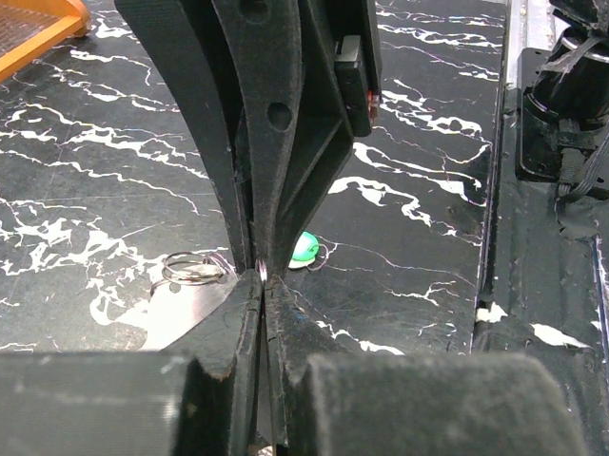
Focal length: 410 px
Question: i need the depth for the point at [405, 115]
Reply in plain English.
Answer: The depth is 37.1 centimeters.

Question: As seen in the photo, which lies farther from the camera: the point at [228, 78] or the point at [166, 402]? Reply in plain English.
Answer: The point at [228, 78], it's more distant.

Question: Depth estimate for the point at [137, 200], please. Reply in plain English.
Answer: I'd estimate 29.0 centimeters.

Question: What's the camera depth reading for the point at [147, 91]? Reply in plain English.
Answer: Estimated at 37.7 centimeters.

